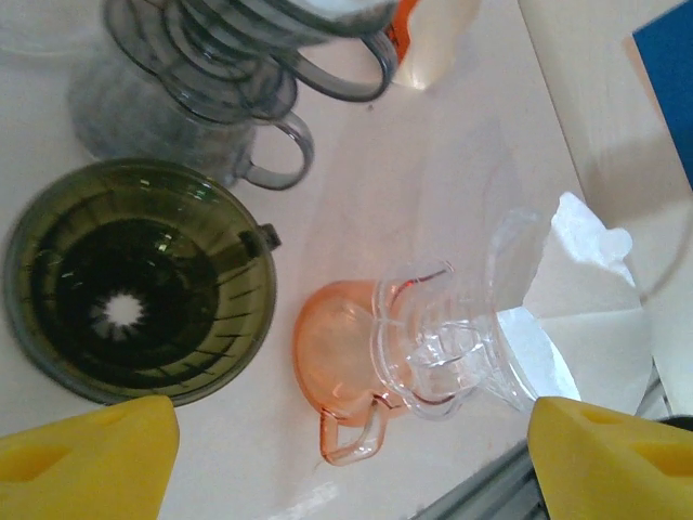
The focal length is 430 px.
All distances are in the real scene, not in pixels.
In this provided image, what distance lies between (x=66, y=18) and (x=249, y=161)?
0.14 meters

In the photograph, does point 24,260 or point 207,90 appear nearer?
point 24,260

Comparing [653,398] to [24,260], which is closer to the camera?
[24,260]

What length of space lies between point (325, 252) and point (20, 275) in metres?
0.21

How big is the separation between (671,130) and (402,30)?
49.3 cm

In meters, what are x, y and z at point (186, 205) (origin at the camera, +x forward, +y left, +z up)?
(0.204, 0.077, 0.026)

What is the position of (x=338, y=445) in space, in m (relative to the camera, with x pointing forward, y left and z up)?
(0.297, 0.006, -0.130)

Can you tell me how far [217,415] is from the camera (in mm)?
253

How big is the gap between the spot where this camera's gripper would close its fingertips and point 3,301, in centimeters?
13.3

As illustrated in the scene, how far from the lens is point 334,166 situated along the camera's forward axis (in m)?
0.37

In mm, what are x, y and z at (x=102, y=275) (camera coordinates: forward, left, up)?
(223, 129, -9)

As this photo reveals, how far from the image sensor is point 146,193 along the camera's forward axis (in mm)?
194

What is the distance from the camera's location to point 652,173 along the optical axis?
66.5cm

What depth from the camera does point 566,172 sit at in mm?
671

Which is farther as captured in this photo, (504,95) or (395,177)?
(504,95)

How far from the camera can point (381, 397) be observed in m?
0.24

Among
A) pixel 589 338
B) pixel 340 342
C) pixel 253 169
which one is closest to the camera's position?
pixel 589 338

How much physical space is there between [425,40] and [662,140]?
47.2cm

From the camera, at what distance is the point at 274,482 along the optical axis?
0.862 feet

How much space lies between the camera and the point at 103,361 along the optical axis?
0.18m

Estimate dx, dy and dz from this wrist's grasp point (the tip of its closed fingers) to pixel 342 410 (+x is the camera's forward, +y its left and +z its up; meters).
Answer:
(0.183, 0.004, -0.063)

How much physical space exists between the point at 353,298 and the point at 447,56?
0.28 m

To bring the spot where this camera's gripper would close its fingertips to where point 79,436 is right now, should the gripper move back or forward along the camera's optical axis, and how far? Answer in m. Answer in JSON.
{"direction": "back", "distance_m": 0.021}

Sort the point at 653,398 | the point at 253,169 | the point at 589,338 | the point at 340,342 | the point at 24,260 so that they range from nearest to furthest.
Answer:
the point at 24,260
the point at 589,338
the point at 253,169
the point at 340,342
the point at 653,398

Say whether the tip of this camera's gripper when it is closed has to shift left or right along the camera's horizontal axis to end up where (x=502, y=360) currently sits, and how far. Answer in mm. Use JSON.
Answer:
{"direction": "right", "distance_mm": 59}

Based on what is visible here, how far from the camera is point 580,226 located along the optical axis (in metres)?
0.21

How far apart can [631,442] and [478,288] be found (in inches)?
4.37
